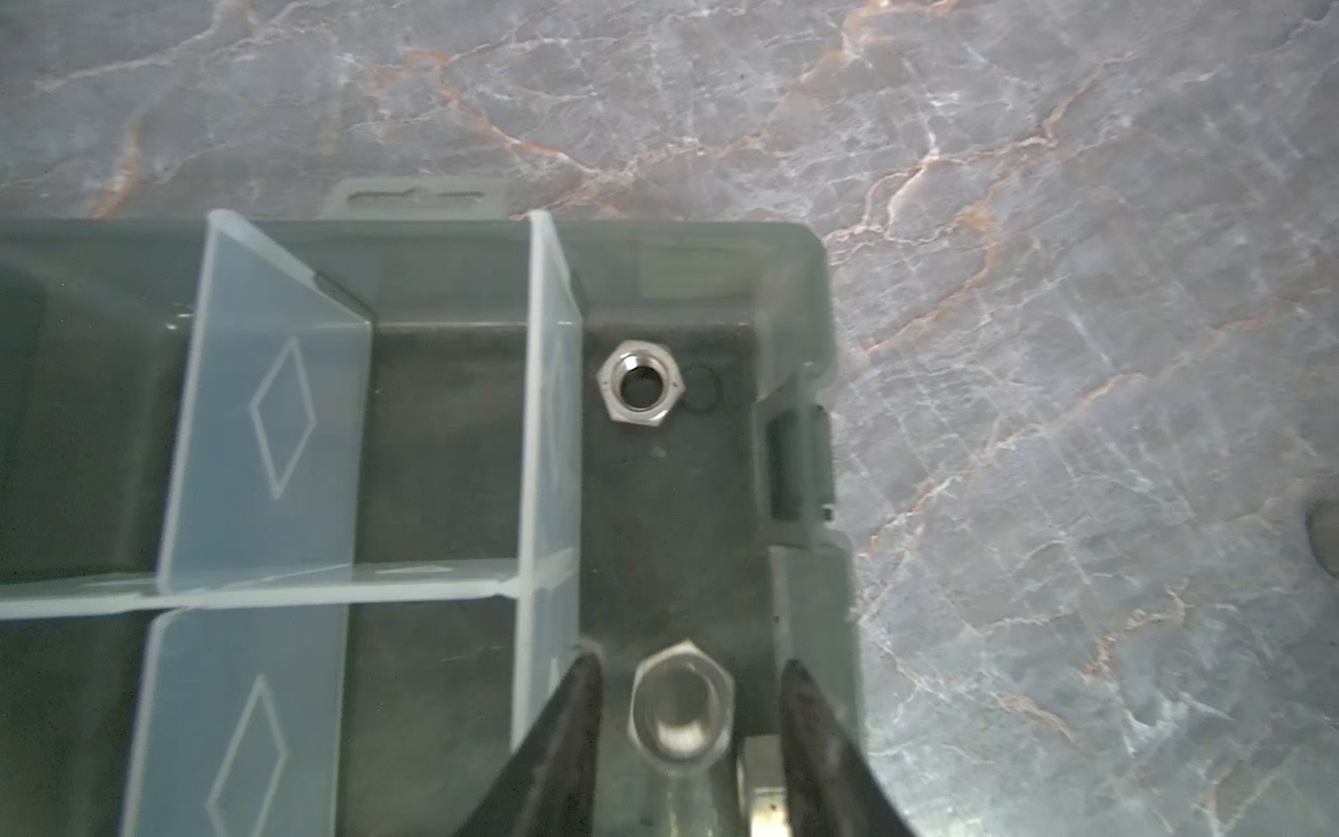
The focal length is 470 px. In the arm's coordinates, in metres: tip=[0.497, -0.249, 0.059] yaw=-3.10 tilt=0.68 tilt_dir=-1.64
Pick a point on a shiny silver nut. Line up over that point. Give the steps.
Shiny silver nut: pixel (639, 376)
Going straight down, the gripper lands at: (669, 630)
Offset right in the image ≈ -0.010 m
Offset up in the image ≈ 0.070 m
Image right, in the arm's axes = (cos(yaw), sin(yaw)) = (cos(-3.10), sin(-3.10)) = (-0.999, -0.042)
Image up, in the arm's axes = (-sin(yaw), cos(yaw)) = (0.042, -0.999)
Move = offset right × image right + offset up × image up = -0.010 × (-0.999, -0.042) + 0.070 × (0.042, -0.999) = (0.013, -0.070) m
Target = tip + move = (0.497, -0.249) + (0.013, -0.070) = (0.510, -0.319) m
Distance to move = √(0.013² + (-0.070)²) = 0.071 m
Lined up before the move (within 0.02 m)? 0.071 ≥ 0.02, so no
